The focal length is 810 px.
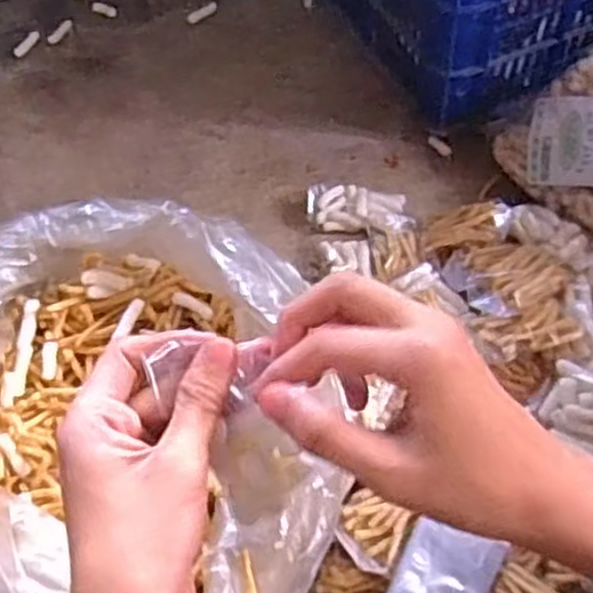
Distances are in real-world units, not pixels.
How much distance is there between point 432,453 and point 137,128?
28.72 inches

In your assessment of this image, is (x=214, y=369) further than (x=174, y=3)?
No

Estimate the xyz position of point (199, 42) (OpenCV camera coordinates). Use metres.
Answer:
(-0.129, -0.337, 1.046)

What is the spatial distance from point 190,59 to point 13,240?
1.440 feet

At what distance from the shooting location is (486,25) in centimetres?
82.0

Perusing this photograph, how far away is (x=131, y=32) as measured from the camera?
105.4 cm

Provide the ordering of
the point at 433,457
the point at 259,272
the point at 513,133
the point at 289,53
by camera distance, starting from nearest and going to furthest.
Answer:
the point at 433,457
the point at 259,272
the point at 513,133
the point at 289,53

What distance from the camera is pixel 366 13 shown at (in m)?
0.983

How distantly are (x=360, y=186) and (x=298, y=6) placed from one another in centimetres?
33.9

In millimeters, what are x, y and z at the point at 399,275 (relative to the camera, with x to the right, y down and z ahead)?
(103, -22, 814)

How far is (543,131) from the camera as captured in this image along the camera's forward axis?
33.00 inches

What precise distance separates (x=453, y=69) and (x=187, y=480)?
0.656m

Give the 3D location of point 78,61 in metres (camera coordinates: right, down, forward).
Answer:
(-0.285, -0.308, 1.028)

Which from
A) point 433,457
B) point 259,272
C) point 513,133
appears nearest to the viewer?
point 433,457

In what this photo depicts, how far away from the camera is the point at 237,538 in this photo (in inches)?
24.08

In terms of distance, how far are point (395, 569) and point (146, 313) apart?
30.2cm

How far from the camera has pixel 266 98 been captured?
0.994 meters

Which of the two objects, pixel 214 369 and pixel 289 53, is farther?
pixel 289 53

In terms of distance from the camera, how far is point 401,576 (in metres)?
0.674

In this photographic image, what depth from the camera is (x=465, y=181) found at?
916mm

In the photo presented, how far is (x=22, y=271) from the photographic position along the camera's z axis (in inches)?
26.98

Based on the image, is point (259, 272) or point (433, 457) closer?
point (433, 457)

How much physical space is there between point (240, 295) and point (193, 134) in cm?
38.4
